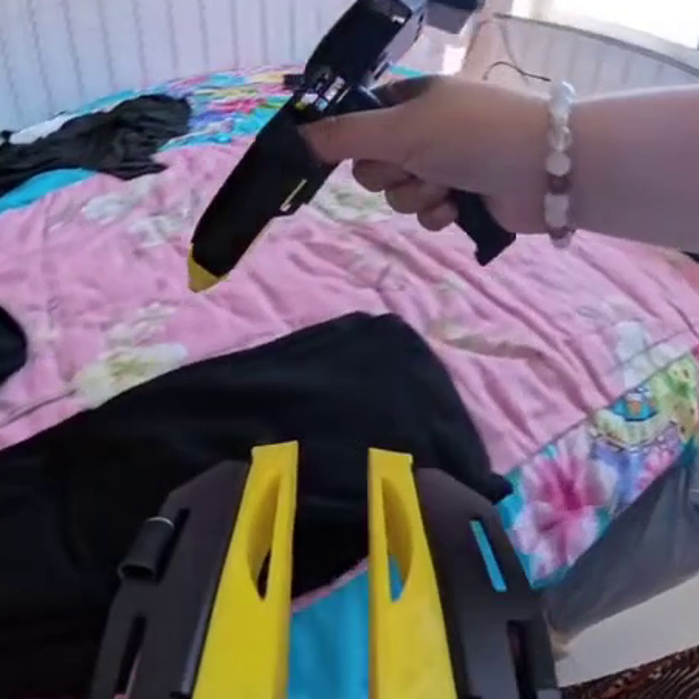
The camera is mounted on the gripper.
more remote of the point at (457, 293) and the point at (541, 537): the point at (457, 293)
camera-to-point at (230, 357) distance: 34.2 cm
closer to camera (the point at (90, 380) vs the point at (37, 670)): the point at (37, 670)
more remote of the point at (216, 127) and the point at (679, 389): the point at (216, 127)
